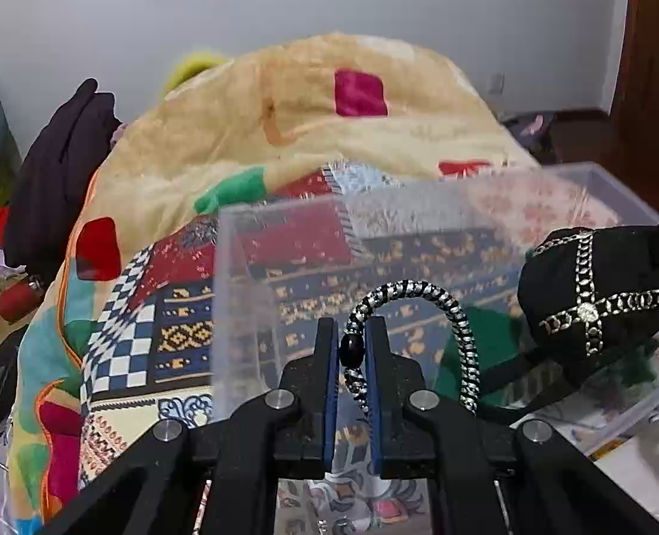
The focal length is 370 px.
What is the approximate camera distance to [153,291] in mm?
258

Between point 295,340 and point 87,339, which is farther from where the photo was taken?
point 87,339

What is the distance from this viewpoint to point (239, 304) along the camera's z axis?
0.153 m

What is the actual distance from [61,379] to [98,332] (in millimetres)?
148

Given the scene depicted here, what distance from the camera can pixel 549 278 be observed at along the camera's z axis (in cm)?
12.8

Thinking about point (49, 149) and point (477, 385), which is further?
point (49, 149)

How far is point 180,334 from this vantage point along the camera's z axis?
8.77 inches

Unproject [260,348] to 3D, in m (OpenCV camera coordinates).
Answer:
(-0.039, 0.046, 0.200)

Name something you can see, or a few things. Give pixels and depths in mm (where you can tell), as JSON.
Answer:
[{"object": "clear plastic bin", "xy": [247, 305]}, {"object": "black-and-white braided hair tie", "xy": [413, 311]}, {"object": "patchwork quilt", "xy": [164, 329], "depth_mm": 226}, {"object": "black chain-trimmed cap", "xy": [591, 299]}]

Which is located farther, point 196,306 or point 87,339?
point 87,339

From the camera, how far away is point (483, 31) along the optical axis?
1.209 m

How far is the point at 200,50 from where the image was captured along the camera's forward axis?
1081mm

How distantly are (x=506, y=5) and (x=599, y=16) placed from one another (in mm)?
678

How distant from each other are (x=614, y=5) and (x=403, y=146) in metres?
1.973

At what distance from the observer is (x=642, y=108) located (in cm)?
125.0

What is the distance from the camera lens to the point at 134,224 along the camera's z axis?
43.7 centimetres

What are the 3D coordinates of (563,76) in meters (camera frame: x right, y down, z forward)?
(1.207, -0.977, 1.411)

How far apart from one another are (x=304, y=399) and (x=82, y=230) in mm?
511
